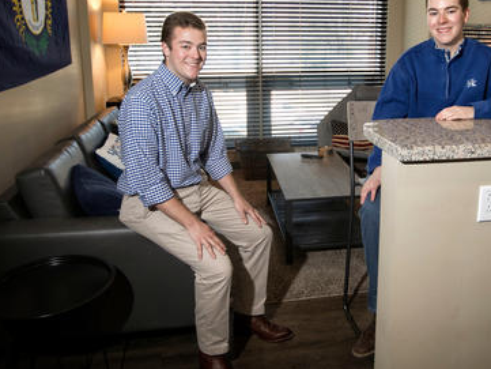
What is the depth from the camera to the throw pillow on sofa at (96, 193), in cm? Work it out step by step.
Opposite edges: (70, 191), (120, 191)
True size parallel to the image plane: about 23.1 cm
Size in the image = 120 - 70 = 50 px
Focal length: about 490 px
Distance from the camera = focal length * true size / size in the image = 490 * 23.1 / 50 = 226.4 cm
